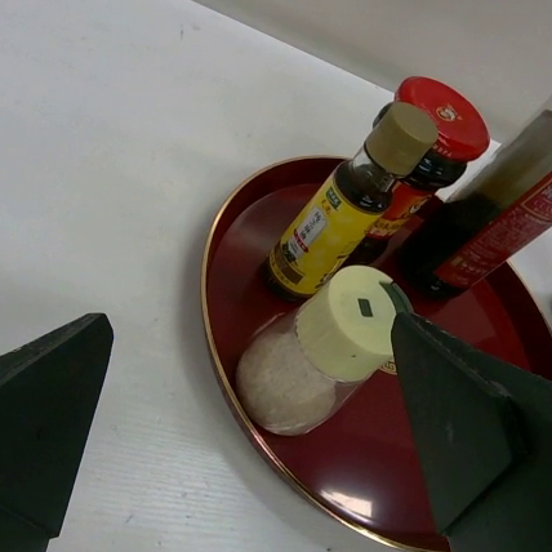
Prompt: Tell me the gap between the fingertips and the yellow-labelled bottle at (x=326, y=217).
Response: about 5.9 inches

